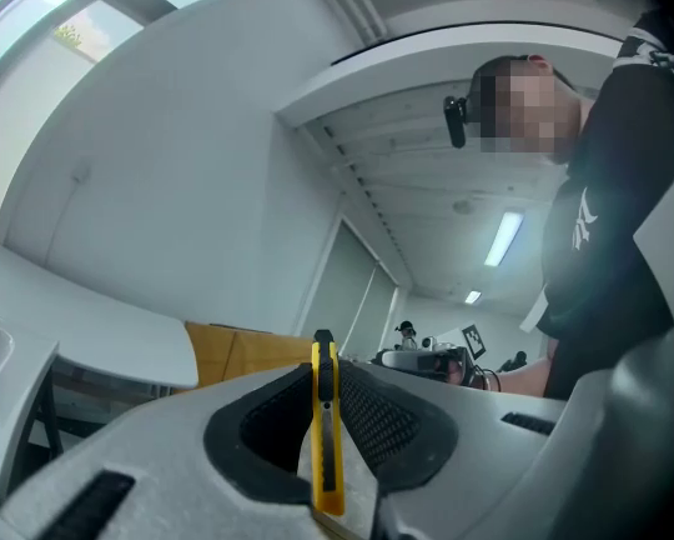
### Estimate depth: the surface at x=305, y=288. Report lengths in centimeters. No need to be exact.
189

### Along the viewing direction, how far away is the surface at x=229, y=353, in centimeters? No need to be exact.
116

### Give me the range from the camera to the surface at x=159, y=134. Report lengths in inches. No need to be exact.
26

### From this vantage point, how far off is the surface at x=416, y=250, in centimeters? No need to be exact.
324

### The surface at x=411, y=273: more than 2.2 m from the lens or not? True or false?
True.

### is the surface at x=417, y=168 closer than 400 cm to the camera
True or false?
True.

